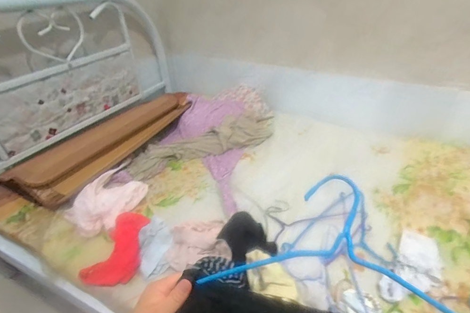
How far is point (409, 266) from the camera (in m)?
0.682
